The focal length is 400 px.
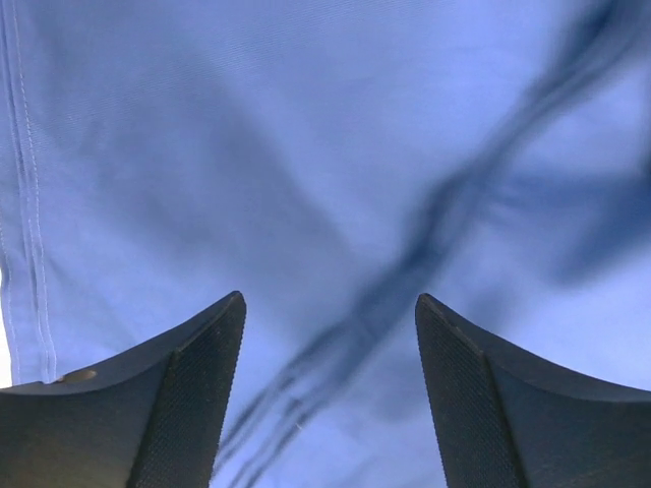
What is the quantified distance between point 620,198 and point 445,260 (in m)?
0.093

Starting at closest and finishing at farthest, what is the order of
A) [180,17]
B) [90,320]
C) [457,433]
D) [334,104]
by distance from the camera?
[457,433], [180,17], [334,104], [90,320]

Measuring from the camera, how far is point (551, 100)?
0.166m

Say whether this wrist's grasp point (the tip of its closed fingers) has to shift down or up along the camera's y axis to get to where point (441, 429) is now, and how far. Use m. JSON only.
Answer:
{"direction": "down", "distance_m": 0.033}

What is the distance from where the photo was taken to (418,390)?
0.789ft

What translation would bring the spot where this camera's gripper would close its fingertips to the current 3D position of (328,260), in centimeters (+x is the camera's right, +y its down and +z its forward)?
(-0.1, -1.4, 3.5)

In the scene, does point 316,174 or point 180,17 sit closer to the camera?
point 180,17

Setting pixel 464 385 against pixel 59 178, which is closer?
pixel 464 385

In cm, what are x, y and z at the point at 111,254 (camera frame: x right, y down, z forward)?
(-9.1, 0.3, 16.3)

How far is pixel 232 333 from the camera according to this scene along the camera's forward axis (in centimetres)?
13.1

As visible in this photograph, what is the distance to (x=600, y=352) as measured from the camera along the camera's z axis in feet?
0.829

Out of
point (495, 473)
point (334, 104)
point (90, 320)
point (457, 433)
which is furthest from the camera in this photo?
point (90, 320)

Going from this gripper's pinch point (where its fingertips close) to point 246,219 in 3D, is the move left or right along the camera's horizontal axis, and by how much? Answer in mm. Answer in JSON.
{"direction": "left", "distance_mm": 35}

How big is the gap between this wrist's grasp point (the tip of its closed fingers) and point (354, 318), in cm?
5.9

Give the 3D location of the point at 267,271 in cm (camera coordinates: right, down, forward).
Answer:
(-3.0, 1.1, 18.1)

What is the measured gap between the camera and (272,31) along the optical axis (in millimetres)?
136

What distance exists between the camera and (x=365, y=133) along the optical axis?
15.9 cm

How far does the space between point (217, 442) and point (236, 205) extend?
8.8 cm

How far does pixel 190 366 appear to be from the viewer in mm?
93

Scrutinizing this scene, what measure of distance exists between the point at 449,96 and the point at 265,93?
0.072 meters

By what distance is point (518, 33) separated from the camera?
0.151 m

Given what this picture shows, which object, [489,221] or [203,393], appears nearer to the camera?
[203,393]

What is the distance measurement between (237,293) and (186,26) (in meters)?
0.093

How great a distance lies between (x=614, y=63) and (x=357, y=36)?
111 mm

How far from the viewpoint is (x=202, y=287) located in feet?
0.586

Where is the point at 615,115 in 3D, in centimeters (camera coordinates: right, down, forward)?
(12.6, -5.8, 17.4)

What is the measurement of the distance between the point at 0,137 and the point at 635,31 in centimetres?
24.3
